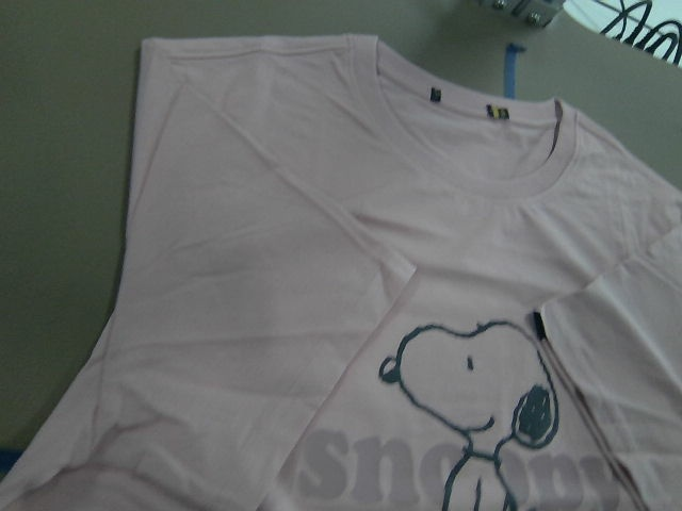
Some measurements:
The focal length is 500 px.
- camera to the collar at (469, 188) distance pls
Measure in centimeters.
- 34.6cm.
